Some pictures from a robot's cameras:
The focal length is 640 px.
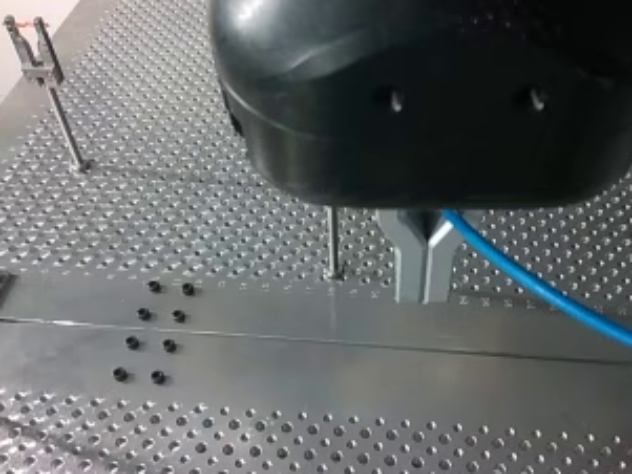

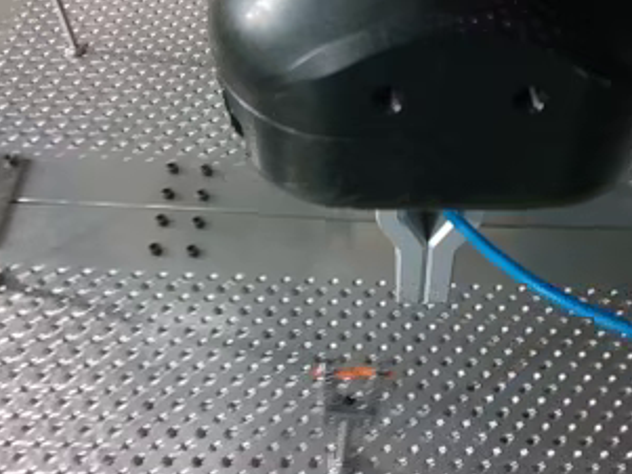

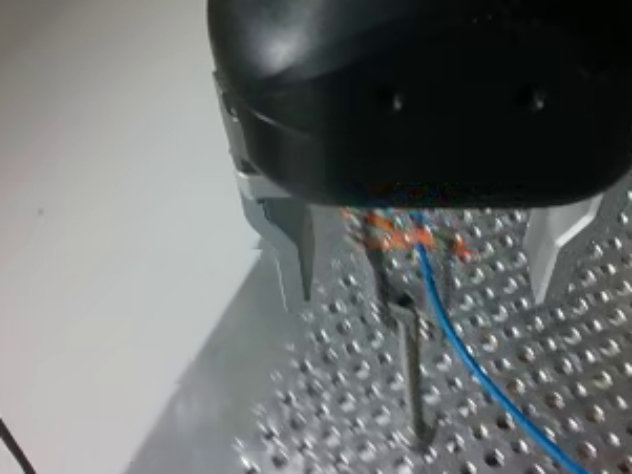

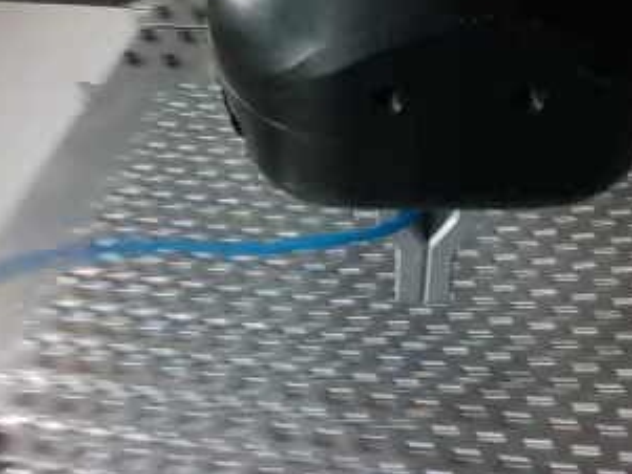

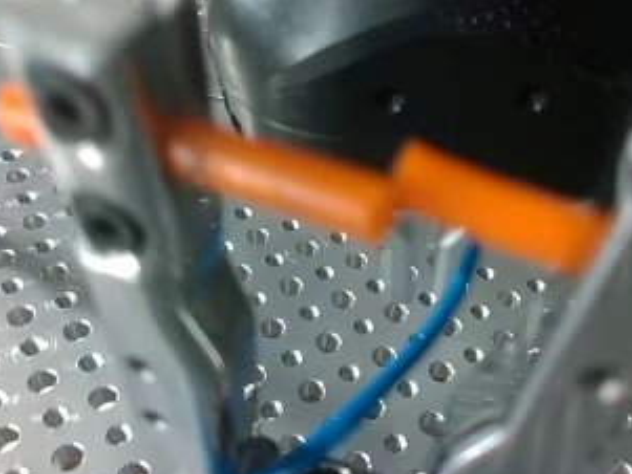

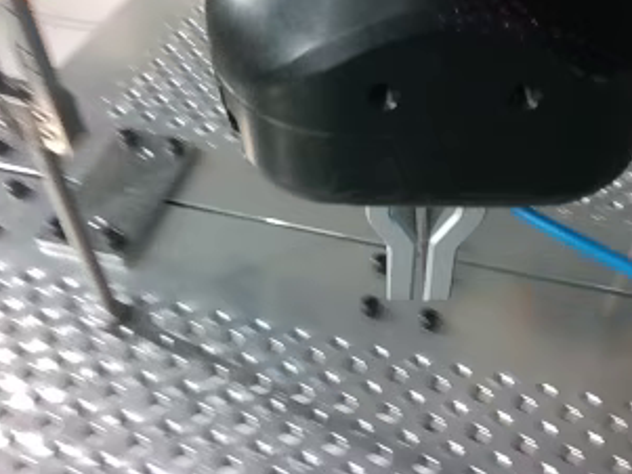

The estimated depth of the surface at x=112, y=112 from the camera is 43.5 centimeters.
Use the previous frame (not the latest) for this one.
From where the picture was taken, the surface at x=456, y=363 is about 21.5 centimeters away.
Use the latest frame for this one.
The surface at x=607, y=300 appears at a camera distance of 32.6 centimeters.
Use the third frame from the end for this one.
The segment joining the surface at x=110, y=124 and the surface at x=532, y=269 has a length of 28.3 centimeters.
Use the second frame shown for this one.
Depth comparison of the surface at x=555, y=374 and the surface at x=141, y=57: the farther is the surface at x=141, y=57.
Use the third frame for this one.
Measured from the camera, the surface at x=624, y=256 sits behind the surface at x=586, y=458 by 6.5 centimeters.
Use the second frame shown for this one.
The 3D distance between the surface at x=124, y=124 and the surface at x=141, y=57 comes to 9.6 centimeters.
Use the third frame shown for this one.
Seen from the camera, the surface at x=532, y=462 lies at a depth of 30.1 centimeters.
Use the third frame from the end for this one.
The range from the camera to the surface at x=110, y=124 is 43.2 centimeters.
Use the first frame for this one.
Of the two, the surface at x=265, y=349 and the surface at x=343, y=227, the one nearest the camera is the surface at x=265, y=349.
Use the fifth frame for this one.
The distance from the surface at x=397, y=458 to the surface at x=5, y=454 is 11.3 centimeters.
